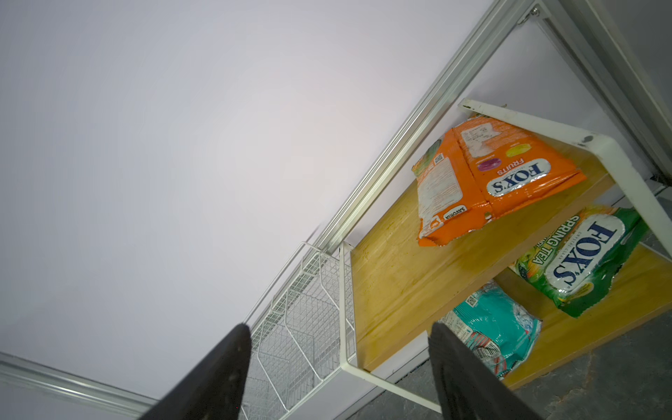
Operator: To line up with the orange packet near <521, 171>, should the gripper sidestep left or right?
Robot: right
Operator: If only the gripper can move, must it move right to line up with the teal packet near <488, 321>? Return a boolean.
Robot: true
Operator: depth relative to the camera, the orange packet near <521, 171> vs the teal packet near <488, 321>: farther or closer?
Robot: closer
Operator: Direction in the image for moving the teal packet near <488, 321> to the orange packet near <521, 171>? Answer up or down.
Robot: up
